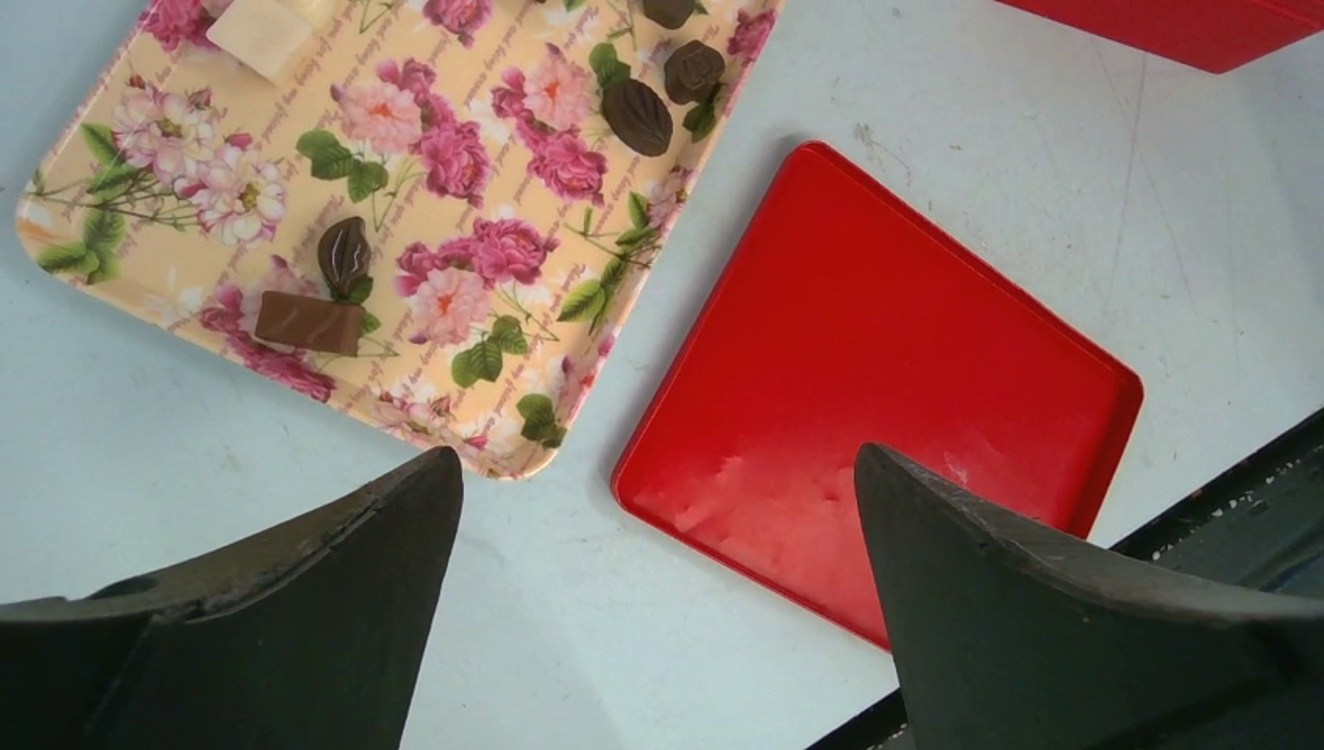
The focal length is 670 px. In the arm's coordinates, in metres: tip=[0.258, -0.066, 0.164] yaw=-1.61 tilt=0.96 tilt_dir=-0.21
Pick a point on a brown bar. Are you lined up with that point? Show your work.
Brown bar: at (314, 324)
Going straight down, the gripper lands at: (575, 433)
Offset right in the image ≈ -0.105 m
Offset up in the image ≈ 0.044 m
Image right, in the arm's axes = (cos(yaw), sin(yaw)) = (cos(-1.61), sin(-1.61)) = (-0.039, -0.999)
Image up, in the arm's axes = (-sin(yaw), cos(yaw)) = (0.999, -0.039)
Move = offset right × image right + offset up × image up = -0.105 × (-0.039, -0.999) + 0.044 × (0.999, -0.039) = (0.048, 0.103) m
New position = tip + move = (0.258, -0.066) + (0.048, 0.103) = (0.306, 0.037) m
Distance to move = √(0.048² + 0.103²) = 0.114 m
Lined up (within 0.02 m)? 0.114 ≥ 0.02, so no
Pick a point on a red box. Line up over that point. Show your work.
Red box: at (1210, 35)
Going straight down, the gripper lands at: (575, 433)
Offset right in the image ≈ 0.355 m
Offset up in the image ≈ 0.222 m
Image right, in the arm's axes = (cos(yaw), sin(yaw)) = (cos(-1.61), sin(-1.61)) = (-0.039, -0.999)
Image up, in the arm's axes = (-sin(yaw), cos(yaw)) = (0.999, -0.039)
Move = offset right × image right + offset up × image up = 0.355 × (-0.039, -0.999) + 0.222 × (0.999, -0.039) = (0.208, -0.363) m
New position = tip + move = (0.258, -0.066) + (0.208, -0.363) = (0.466, -0.429) m
Distance to move = √(0.208² + (-0.363)²) = 0.418 m
Lined up before the move (within 0.02 m)? 0.418 ≥ 0.02, so no
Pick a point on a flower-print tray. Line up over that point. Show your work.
Flower-print tray: at (434, 133)
Going straight down, the gripper lands at: (575, 433)
Offset right in the image ≈ -0.062 m
Offset up in the image ≈ 0.128 m
Image right, in the arm's axes = (cos(yaw), sin(yaw)) = (cos(-1.61), sin(-1.61)) = (-0.039, -0.999)
Image up, in the arm's axes = (-sin(yaw), cos(yaw)) = (0.999, -0.039)
Move = offset right × image right + offset up × image up = -0.062 × (-0.039, -0.999) + 0.128 × (0.999, -0.039) = (0.130, 0.057) m
New position = tip + move = (0.258, -0.066) + (0.130, 0.057) = (0.388, -0.009) m
Distance to move = √(0.130² + 0.057²) = 0.142 m
Lined up before the move (within 0.02 m)? 0.142 ≥ 0.02, so no
